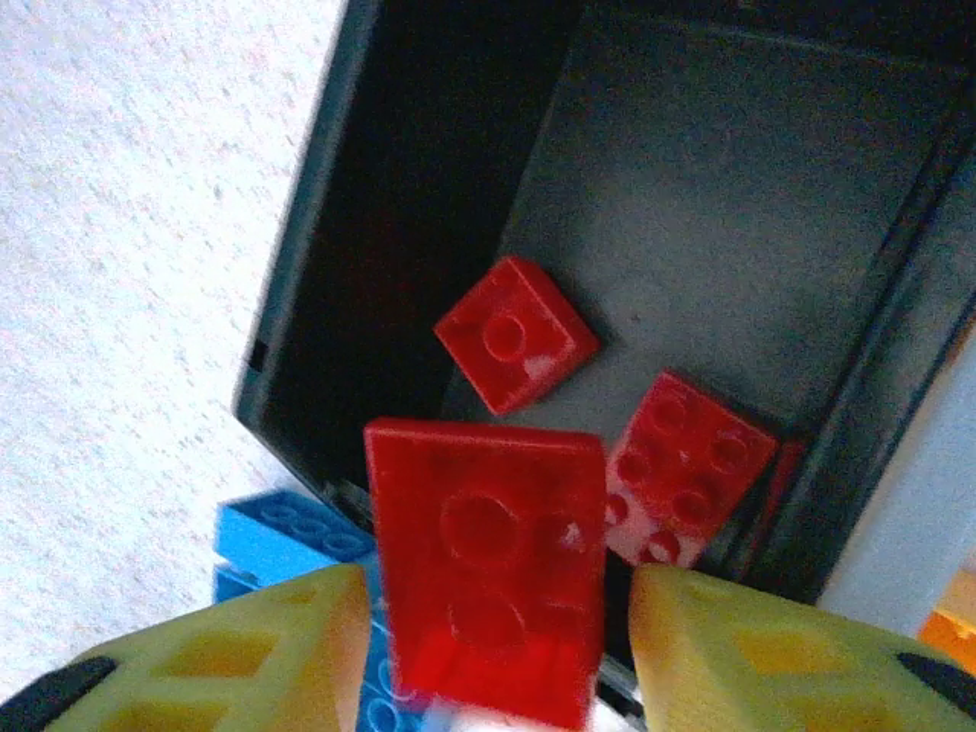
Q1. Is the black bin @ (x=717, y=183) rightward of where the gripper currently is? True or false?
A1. True

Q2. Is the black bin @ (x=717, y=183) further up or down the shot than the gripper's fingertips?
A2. Up

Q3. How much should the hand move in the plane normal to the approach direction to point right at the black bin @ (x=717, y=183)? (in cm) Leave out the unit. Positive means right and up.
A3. 5.8, 4.7

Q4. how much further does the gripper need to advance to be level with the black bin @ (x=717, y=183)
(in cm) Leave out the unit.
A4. 9.5

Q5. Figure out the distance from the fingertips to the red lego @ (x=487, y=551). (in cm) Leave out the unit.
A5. 1.2

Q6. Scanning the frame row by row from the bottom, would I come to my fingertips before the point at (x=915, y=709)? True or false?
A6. False

